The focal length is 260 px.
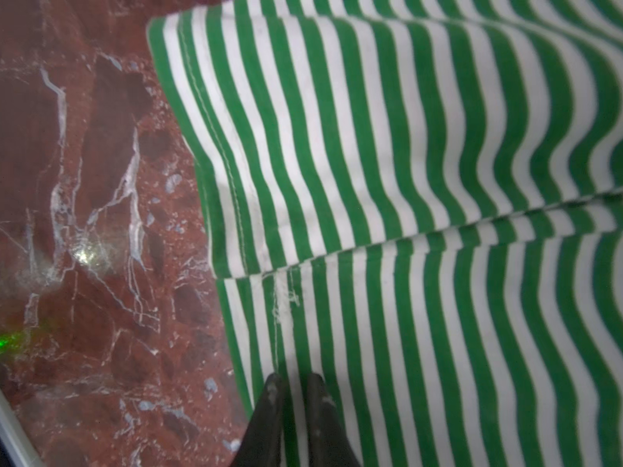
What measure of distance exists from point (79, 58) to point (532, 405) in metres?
0.220

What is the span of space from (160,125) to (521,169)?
13.3 cm

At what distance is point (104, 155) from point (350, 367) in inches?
5.35

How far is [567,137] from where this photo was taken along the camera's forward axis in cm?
7.8

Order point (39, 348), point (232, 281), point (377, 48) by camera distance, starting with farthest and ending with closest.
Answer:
point (39, 348)
point (232, 281)
point (377, 48)

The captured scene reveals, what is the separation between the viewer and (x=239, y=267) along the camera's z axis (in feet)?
0.306

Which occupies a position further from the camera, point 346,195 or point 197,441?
point 197,441

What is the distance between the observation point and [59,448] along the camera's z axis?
12.0cm

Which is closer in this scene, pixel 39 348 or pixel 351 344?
pixel 351 344

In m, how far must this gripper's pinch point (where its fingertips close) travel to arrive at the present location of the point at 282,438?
0.019

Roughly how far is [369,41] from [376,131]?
0.023 m

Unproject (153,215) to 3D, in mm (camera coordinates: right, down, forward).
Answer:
(-70, -8, 111)

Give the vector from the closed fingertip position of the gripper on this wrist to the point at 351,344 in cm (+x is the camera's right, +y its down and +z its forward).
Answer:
(2.2, -1.4, 0.0)

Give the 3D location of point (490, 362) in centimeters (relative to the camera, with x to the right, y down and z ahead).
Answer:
(5.6, 3.8, 8.8)

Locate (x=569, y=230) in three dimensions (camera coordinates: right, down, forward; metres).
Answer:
(0.075, -0.001, 0.083)

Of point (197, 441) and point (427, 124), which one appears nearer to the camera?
point (427, 124)

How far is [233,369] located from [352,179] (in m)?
0.084

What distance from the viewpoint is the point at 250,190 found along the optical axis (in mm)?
93

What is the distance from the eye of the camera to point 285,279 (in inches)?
3.71

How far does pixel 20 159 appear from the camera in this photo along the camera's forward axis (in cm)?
12.1

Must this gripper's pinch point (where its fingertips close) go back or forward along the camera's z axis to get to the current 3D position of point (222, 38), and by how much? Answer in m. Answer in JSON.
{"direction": "back", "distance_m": 0.017}

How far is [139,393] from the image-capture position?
0.372 feet

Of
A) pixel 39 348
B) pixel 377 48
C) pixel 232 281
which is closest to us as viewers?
pixel 377 48

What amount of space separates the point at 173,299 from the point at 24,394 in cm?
10.2

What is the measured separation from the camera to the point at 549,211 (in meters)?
0.084

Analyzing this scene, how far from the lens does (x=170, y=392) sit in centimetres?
11.1

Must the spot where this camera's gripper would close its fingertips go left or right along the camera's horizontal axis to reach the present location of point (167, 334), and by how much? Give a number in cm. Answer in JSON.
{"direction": "left", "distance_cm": 5.5}
